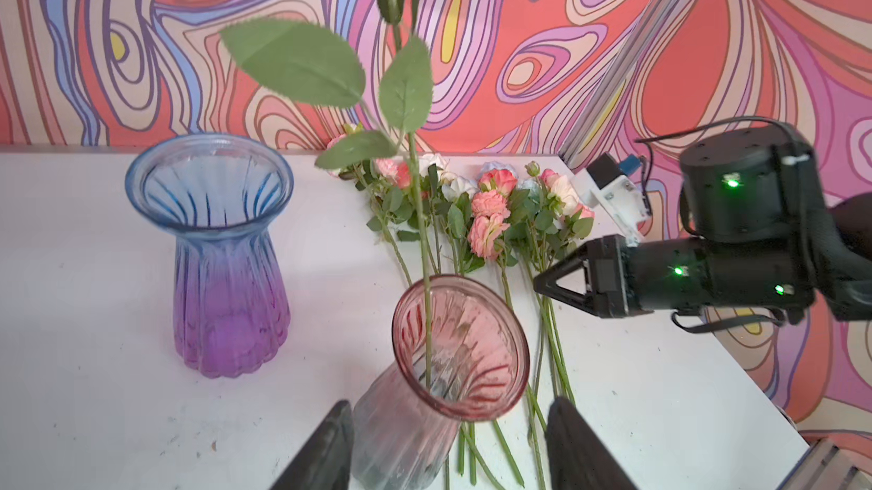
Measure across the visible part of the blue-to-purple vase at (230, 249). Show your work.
Actual span ≈ 22.2 cm
Endpoints: (193, 134), (267, 361)
Apparent span = √((267 − 193)² + (361 − 134)²) = 239 px
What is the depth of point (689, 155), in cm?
26.6
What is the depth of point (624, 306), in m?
0.295
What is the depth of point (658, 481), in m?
0.447
